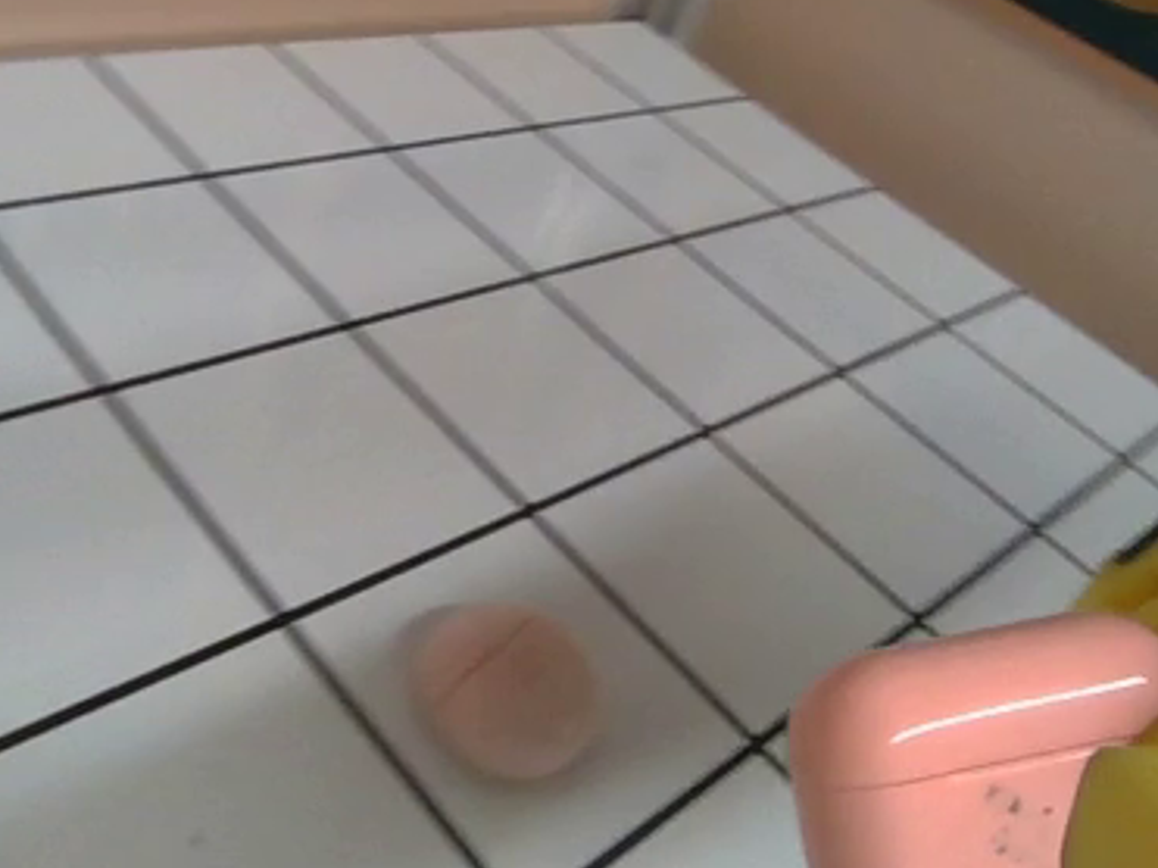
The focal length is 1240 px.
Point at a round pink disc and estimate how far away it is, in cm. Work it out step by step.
Position in the image: (504, 688)
Edge pixels: (473, 604), (532, 782)
Apparent size = √((532 − 473)² + (782 − 604)²) = 188 px
Real size ≈ 5.1 cm
Distance = focal length × real size / apparent size = 1240 × 5.1 / 188 = 33.6 cm
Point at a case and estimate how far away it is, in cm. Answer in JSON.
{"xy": [972, 803], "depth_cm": 16.5}
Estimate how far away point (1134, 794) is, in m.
0.084
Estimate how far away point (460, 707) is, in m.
0.324
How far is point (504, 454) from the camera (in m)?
0.424
